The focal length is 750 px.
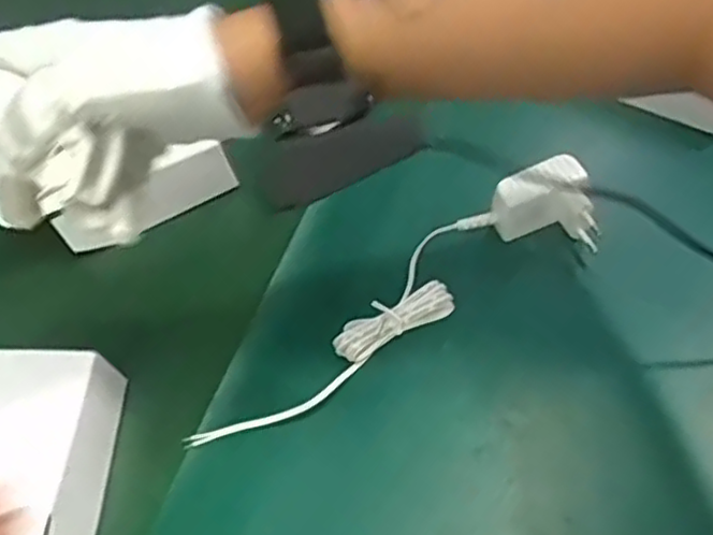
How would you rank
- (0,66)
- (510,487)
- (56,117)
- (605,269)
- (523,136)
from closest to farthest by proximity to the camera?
(56,117) → (0,66) → (510,487) → (605,269) → (523,136)

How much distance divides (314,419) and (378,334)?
0.061m

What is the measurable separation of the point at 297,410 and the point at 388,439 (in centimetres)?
5.5

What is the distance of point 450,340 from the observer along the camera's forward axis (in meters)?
0.443

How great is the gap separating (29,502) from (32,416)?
46 millimetres

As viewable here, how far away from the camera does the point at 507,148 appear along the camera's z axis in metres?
0.542

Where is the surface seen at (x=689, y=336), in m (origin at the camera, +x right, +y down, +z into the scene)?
(0.200, 0.042, 0.433)

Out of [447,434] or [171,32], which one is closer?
[171,32]

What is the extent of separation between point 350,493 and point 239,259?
0.646 ft

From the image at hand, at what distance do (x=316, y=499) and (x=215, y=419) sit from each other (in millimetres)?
75

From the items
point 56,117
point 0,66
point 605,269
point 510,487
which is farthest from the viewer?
point 605,269

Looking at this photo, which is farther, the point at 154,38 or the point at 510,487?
the point at 510,487

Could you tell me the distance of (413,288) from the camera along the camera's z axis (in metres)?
0.459

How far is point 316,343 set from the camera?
17.50 inches

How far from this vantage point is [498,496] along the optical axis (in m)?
0.392

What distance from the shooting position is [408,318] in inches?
17.47

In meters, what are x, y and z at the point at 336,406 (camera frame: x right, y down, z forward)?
(-0.011, 0.080, 0.428)

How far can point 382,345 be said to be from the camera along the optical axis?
0.442m

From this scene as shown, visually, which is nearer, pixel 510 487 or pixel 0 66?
pixel 0 66

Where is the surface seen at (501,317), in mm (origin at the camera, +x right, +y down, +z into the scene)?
(89, 31, 450)

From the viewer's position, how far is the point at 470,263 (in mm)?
461

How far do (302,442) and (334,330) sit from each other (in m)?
0.068

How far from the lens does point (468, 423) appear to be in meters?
0.415
